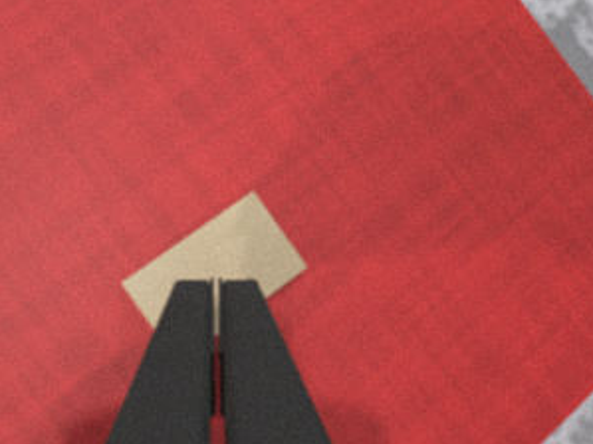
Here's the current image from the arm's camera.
Query: need distance the spot at pixel (44, 347) to the block at (219, 254)
Use mm. A rough figure will do.
Result: About 56 millimeters.
Query: Along the viewing direction, how far away is the spot at pixel (352, 288) in mm? A rough figure will do.
Result: About 177 millimeters.
Query: I want to know how far the spot at pixel (548, 345) is from the spot at pixel (157, 113). Use mm. A rough figure will do.
Result: About 147 millimeters.
Query: What is the depth value of the block at (219, 254) in mm? A rough figure will do.
Result: About 152 millimeters.
Query: Where along the depth axis is the spot at pixel (157, 113), counting from the camera in mm? A rough figure will do.
Result: About 167 millimeters.
